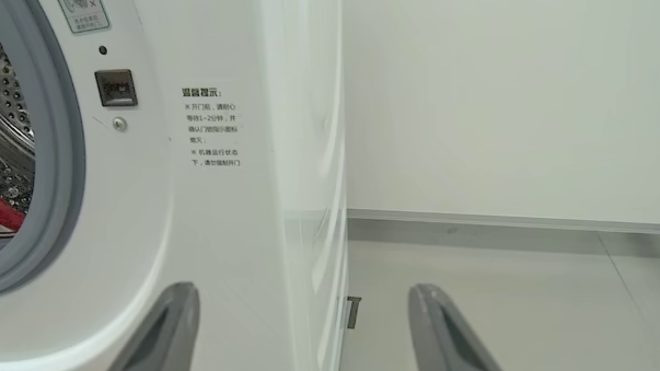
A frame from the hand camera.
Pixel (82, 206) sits 13.7in from the camera.
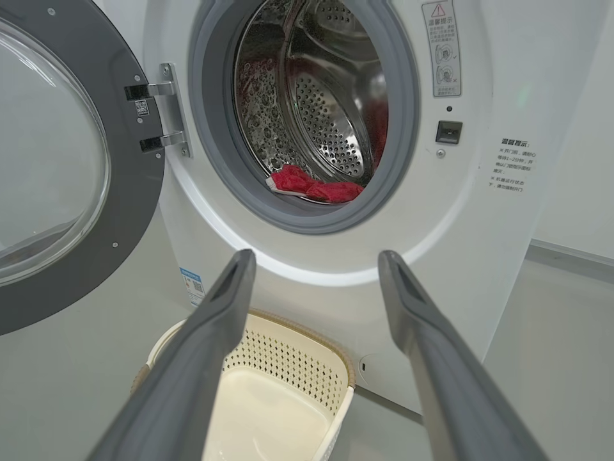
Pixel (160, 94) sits 17.8in from the camera.
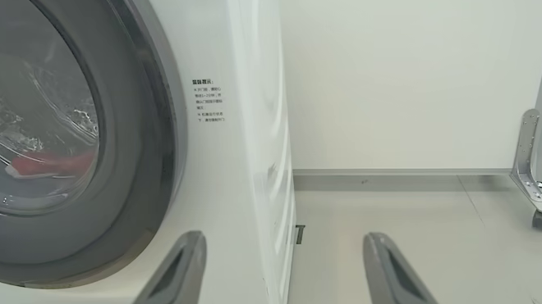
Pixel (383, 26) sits 36.2in from the camera.
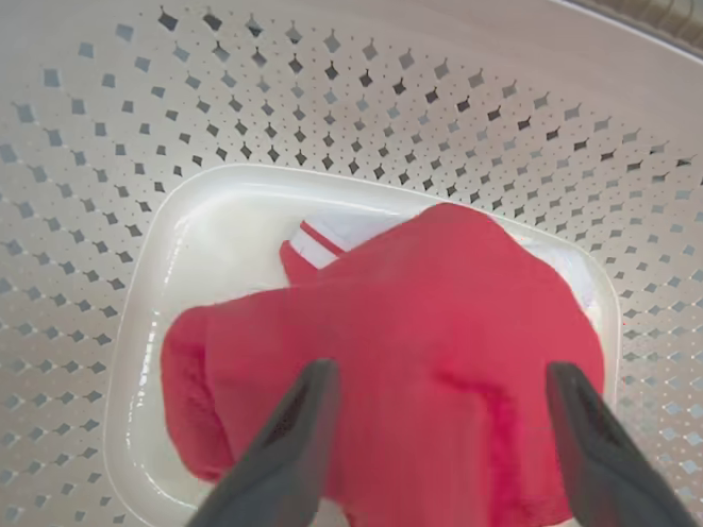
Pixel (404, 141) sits 9.5in from the camera.
